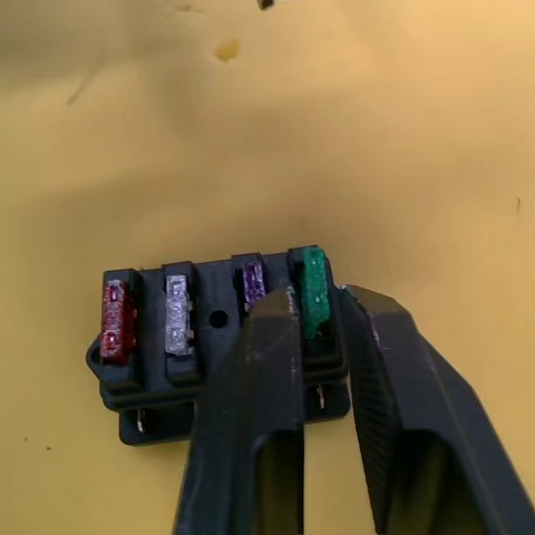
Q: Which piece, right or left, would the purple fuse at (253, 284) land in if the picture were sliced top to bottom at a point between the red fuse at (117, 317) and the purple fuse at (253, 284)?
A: right
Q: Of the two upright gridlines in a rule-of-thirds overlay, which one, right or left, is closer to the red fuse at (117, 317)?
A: left
